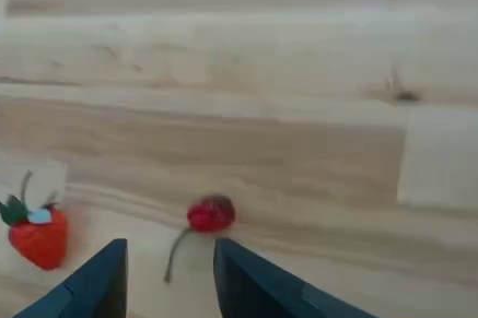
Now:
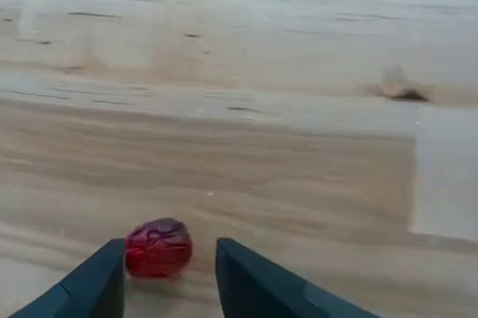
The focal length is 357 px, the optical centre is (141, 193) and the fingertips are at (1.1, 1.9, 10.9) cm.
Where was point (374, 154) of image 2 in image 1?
[372, 142]
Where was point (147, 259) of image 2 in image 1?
[203, 221]
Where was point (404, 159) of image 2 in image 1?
[396, 146]
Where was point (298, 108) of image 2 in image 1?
[314, 108]
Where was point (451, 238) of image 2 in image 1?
[431, 205]
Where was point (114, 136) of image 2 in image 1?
[182, 130]
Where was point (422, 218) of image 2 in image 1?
[408, 190]
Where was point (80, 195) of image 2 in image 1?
[160, 170]
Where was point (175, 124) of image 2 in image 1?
[225, 121]
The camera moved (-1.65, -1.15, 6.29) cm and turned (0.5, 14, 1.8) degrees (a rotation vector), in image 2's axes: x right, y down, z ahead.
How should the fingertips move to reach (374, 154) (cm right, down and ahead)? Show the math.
Match in image 1: (372, 142)
Lens distortion: small
With the camera's turn undone = (372, 142) rotated by (-0.5, -14, -1.8) degrees = (262, 146)
Shift in x = 262 - 374 = -112 px
Pixels from centre = 262 - 141 = 121 px
Depth = (focal length * move right - pixels from centre * move ahead) / shift = (357 * (-1.65) - 121 * 6.29) / (-112) = (-589.05 - 761.09) / (-112) = -1350.14 / (-112) = 12.1 cm
Right of the camera = (x - centre x) * depth / focal length = (374 - 141) * 12.1 / 357 = 7.9 cm
Down from the camera = (y - centre y) * depth / focal length = (154 - 193) * 12.1 / 357 = -1.3 cm
Offset = (right, down, depth) - fingertips = (7.9, -1.3, 12.1) - (1.1, 1.9, 10.9) = (6.8, -3.2, 1.2) cm
Between the fingers? no
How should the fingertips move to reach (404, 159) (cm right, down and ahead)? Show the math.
Match in image 1: (396, 146)
Lens distortion: small
With the camera's turn undone = (396, 146) rotated by (-0.5, -14, -1.8) degrees = (280, 149)
Shift in x = 280 - 404 = -124 px
Pixels from centre = 280 - 141 = 139 px
Depth = (focal length * move right - pixels from centre * move ahead) / shift = (357 * (-1.65) - 139 * 6.29) / (-124) = (-589.05 - 874.31) / (-124) = -1463.36 / (-124) = 11.8 cm
Right of the camera = (x - centre x) * depth / focal length = (404 - 141) * 11.8 / 357 = 8.7 cm
Down from the camera = (y - centre y) * depth / focal length = (159 - 193) * 11.8 / 357 = -1.1 cm
Offset = (right, down, depth) - fingertips = (8.7, -1.1, 11.8) - (1.1, 1.9, 10.9) = (7.6, -3.0, 0.9) cm
Between the fingers? no
